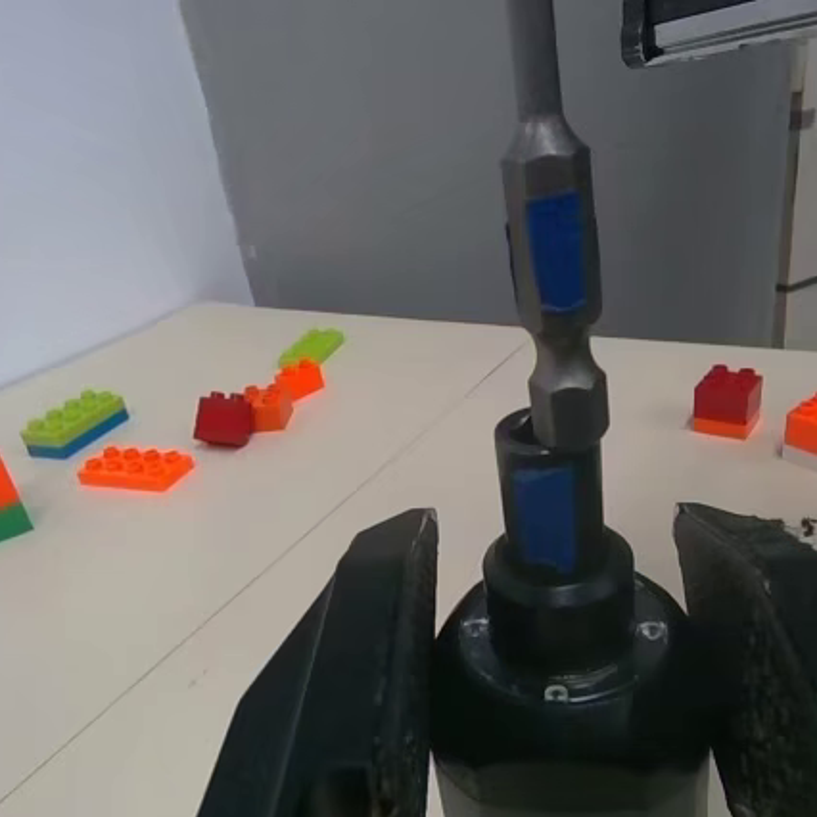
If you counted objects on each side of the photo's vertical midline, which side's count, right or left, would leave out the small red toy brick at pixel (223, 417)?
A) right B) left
A
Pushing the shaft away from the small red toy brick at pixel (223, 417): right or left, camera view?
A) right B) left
A
